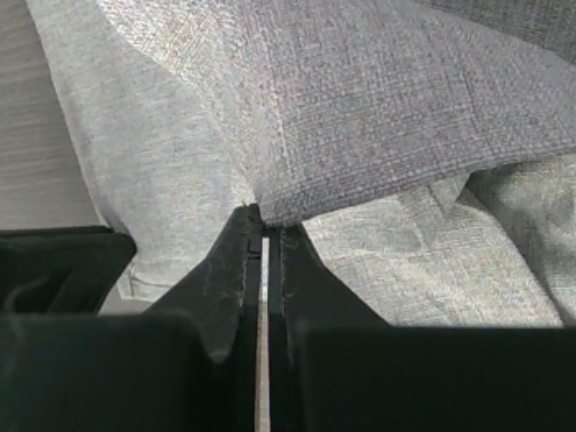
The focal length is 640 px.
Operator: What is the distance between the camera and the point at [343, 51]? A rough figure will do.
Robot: About 6 in from the camera.
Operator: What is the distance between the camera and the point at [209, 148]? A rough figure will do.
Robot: About 11 in from the camera.
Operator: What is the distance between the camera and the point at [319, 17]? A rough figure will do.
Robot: About 6 in from the camera.
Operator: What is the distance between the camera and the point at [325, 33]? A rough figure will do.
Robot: About 6 in from the camera.
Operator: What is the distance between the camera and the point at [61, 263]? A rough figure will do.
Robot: About 11 in from the camera.
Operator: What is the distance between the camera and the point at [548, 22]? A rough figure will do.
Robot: About 7 in from the camera.
